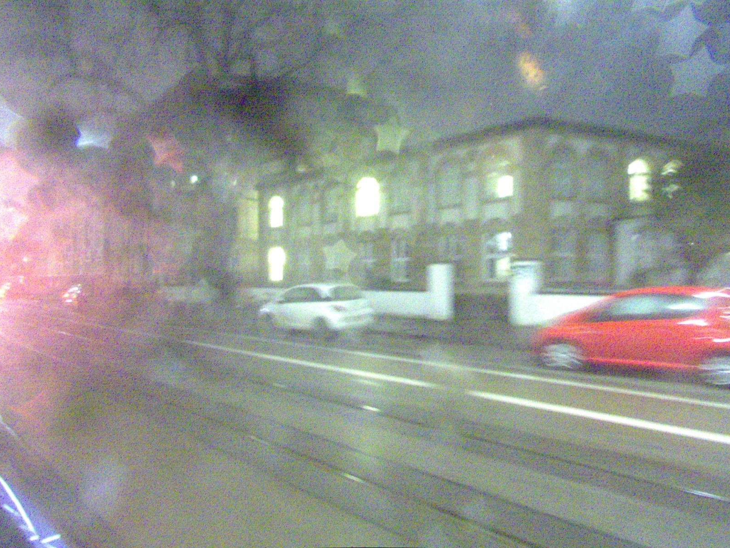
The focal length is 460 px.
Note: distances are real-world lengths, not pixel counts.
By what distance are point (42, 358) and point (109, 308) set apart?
50.3ft

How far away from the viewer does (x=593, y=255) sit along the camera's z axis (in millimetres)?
20371

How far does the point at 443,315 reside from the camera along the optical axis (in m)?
15.0

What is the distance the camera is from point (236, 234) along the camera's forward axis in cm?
1775

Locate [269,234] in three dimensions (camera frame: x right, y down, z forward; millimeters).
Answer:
(-6689, -2703, 32112)

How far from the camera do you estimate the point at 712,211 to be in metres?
12.7

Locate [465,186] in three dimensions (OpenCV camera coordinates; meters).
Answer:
(4.75, -4.02, 21.45)

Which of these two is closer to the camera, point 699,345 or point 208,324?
point 699,345

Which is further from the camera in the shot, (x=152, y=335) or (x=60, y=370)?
(x=152, y=335)

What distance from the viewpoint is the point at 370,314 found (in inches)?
499

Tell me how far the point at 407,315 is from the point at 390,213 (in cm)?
968

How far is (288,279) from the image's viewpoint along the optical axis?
99.8 feet

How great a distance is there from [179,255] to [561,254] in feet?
108

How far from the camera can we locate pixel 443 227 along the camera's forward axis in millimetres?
22325

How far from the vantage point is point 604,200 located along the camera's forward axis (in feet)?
67.6

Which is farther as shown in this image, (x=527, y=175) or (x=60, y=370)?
(x=527, y=175)

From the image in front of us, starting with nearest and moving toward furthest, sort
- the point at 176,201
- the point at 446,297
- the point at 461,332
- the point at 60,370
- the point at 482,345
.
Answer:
1. the point at 60,370
2. the point at 482,345
3. the point at 461,332
4. the point at 446,297
5. the point at 176,201

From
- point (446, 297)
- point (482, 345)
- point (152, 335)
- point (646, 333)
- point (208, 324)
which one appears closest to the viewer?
point (646, 333)

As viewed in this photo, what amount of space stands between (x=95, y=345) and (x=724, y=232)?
1669cm

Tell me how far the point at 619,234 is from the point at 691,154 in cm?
646

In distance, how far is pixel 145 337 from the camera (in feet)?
42.9

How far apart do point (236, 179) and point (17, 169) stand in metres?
31.3

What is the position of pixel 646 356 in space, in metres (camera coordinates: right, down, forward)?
(4.41, 1.25, 7.02)
